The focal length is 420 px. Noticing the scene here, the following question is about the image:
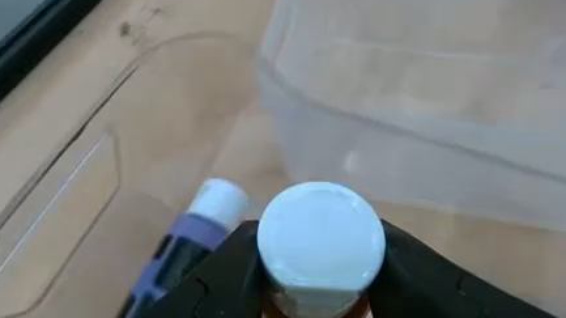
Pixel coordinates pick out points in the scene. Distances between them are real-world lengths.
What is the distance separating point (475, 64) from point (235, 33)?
0.170 m

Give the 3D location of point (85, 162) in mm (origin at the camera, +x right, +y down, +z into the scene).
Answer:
(-121, 2, 255)

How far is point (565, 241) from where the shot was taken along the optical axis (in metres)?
0.222

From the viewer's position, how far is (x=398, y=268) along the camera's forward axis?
0.261 ft

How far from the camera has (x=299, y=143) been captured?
26.0cm

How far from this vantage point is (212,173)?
0.249 m

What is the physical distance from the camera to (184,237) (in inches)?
7.38

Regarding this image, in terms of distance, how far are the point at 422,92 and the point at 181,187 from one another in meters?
0.166

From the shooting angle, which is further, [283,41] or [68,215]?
[283,41]

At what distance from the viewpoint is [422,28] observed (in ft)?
1.026

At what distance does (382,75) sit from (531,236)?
0.132m

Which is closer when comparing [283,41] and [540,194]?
[540,194]

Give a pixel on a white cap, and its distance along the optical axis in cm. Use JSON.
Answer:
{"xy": [320, 245], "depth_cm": 8.4}

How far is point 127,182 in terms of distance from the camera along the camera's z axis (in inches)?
9.73

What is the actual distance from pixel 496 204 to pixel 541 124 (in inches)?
2.69

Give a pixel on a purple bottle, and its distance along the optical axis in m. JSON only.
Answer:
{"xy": [190, 245], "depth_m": 0.185}

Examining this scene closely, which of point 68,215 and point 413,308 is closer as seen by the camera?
point 413,308

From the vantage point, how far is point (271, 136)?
26.3 cm

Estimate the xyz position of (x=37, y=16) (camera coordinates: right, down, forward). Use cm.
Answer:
(-18.5, -10.7, 30.9)
